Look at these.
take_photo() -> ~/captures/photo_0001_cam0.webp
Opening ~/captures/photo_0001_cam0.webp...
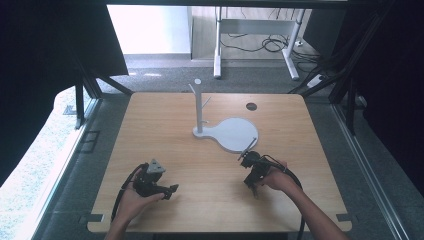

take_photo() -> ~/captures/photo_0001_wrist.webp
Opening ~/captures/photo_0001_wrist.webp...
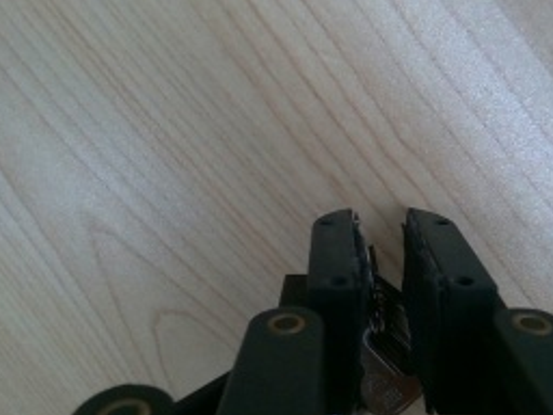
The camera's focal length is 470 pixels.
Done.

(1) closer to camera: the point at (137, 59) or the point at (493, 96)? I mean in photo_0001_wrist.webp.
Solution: Between the point at (493, 96) and the point at (137, 59), the nearer to the camera turns out to be the point at (493, 96).
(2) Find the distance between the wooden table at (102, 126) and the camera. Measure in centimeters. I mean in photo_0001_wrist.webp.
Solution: By my estimate, the wooden table at (102, 126) is 12.6 centimetres from the camera.
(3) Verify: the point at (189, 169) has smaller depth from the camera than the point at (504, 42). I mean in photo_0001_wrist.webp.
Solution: no
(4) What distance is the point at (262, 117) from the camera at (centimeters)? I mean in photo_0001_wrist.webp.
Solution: From where the picture was taken, the point at (262, 117) is about 11.5 centimetres away.
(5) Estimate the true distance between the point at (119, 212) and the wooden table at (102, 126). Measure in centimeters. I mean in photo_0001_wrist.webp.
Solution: The real-world distance between the point at (119, 212) and the wooden table at (102, 126) is approximately 2.2 centimetres.
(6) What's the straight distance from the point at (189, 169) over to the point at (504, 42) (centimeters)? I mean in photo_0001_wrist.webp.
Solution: Measured point to point, the point at (189, 169) and the point at (504, 42) are 8.0 centimetres apart.
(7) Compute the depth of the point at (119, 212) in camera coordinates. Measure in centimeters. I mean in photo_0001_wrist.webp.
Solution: In camera coordinates, the point at (119, 212) has a depth of 12.7 centimetres.
